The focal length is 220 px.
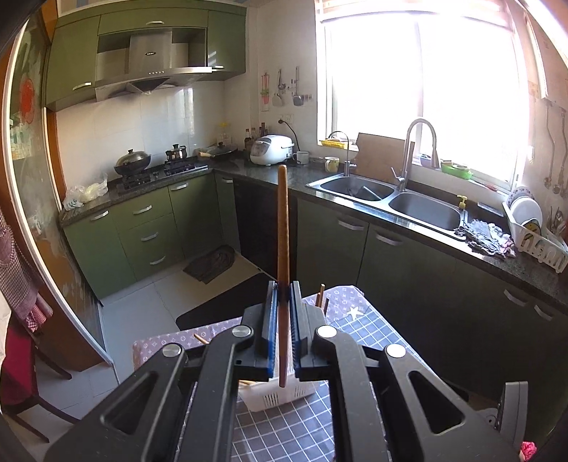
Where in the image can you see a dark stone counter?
(529,264)

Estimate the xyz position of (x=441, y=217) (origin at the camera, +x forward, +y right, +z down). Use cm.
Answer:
(93.1, 80.5, -7.3)

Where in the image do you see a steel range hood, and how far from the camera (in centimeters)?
[153,66], 112.5 centimeters

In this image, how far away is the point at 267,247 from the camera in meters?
1.511

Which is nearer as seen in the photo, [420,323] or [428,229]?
[428,229]

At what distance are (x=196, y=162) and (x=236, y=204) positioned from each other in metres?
0.588

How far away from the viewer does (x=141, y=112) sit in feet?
4.806

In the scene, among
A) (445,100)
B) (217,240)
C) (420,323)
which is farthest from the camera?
(217,240)

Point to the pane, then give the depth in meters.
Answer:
[421, 81], 0.914 meters

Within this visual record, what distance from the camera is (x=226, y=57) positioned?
4.792 ft

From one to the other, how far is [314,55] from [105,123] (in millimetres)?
1772

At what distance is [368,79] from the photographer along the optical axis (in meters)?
1.161

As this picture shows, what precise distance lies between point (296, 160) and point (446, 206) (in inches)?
44.12

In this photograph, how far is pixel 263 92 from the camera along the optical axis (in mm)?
1697

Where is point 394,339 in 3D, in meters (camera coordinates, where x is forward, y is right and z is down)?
(0.430, 0.261, 0.253)

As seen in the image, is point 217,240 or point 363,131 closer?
point 363,131

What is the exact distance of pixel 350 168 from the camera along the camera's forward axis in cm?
132.7

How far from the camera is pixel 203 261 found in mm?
1875

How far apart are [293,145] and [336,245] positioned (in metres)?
0.963

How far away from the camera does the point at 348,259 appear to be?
1013mm

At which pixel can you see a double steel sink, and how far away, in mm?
(388, 199), 973 mm
